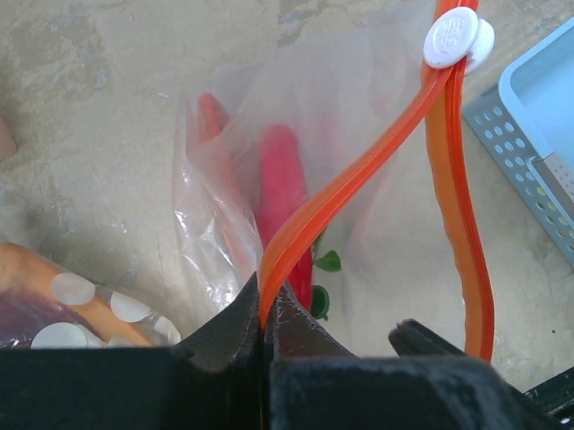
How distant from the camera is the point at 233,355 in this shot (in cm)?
7.2

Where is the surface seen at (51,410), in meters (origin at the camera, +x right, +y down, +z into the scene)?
(-0.018, 0.015, 0.030)

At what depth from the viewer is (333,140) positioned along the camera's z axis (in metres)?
0.340

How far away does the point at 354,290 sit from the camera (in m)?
0.339

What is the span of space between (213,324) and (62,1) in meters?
0.372

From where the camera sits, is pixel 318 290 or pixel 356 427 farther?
pixel 318 290

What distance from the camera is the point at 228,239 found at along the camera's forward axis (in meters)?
0.328

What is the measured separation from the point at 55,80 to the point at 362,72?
268 millimetres

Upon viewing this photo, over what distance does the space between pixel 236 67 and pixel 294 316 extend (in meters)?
0.291

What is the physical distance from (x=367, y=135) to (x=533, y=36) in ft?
0.581

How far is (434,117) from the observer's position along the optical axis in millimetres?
114

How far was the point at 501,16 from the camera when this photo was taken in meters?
0.343

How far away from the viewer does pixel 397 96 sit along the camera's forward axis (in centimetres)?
34.1

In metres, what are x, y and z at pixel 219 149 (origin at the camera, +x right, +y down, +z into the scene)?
(-0.058, -0.057, 0.337)

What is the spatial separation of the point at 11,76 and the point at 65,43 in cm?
5.5

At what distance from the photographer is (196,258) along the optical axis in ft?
1.106

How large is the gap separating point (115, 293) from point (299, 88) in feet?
0.733

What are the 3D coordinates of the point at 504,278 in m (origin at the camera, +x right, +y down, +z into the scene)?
(0.193, 0.056, 0.341)

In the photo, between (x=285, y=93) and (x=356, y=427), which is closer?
(x=356, y=427)

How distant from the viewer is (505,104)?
0.258 metres
